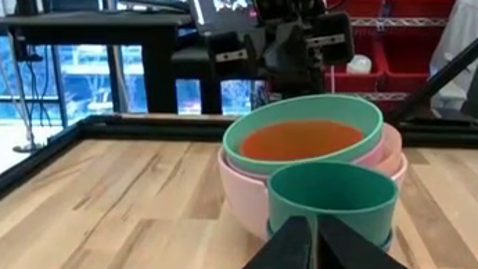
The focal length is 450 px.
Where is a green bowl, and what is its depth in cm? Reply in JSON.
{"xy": [349, 110], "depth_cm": 46.0}
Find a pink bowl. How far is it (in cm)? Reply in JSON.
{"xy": [244, 187], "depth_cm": 38.5}
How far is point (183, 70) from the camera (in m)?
1.074
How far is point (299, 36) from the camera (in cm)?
54.4
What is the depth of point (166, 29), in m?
1.064
